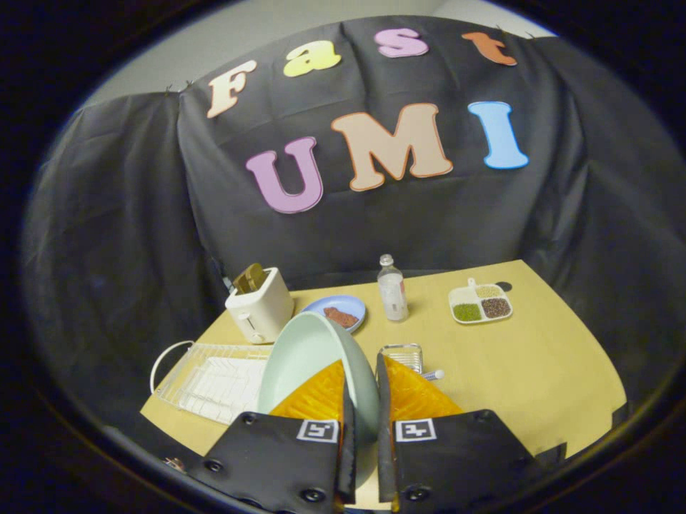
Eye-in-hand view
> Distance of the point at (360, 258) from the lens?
92.7 centimetres, roughly.
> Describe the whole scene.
A black two-fingered gripper with orange fingertips is holding a pale green bowl over a light wooden table. On the table are a white toaster with bread in it, a white wire rack, a blue plate with brown food, a clear bottle and a divided tray of small items. Behind it hangs a black cloth with colorful letters reading "Fast UMI".
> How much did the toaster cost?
Can't tell from the photo.
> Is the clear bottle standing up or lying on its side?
The bottle is standing upright.
